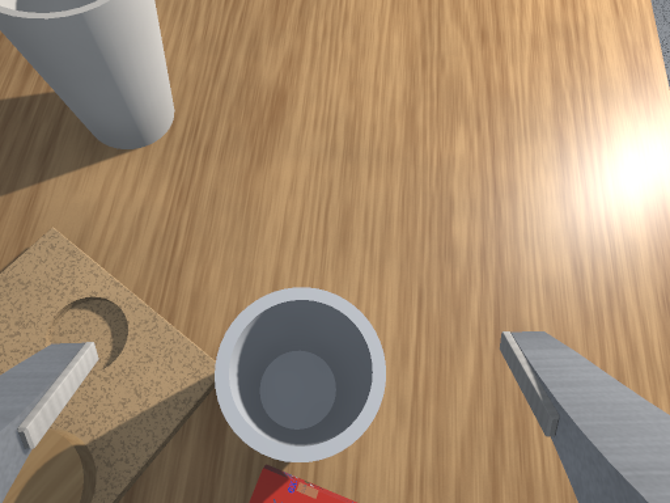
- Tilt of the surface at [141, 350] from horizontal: 0 deg
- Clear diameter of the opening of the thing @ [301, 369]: 2.0 inches
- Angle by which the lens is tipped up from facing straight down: 22 deg
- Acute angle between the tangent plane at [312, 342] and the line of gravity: 10 deg
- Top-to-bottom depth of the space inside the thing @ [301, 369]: 3.0 inches
